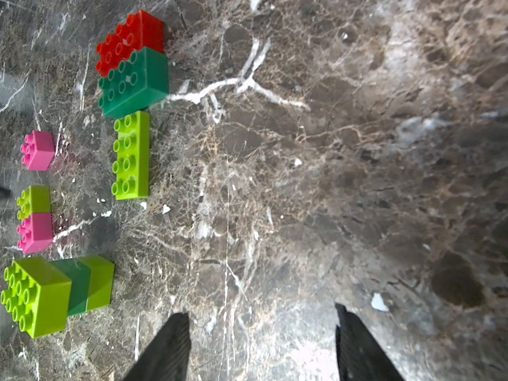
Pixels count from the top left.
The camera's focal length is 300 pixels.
how far ahead of the gripper tips is the green toy block at pixel (135, 86) along its axis

The approach-axis offset between the TCP and the green toy block at pixel (135, 86) is 15.4 centimetres.

Distance between end-effector fingertips and the pink brick at pixel (38, 148)?

The Euclidean distance from the gripper fingertips to the pink brick at pixel (38, 148) is 35.7 centimetres.

What's the planar correction from the current tool axis to the green toy block at pixel (135, 86)?

Getting the TCP in line with the green toy block at pixel (135, 86) takes 9.4 centimetres left and 3.3 centimetres up.

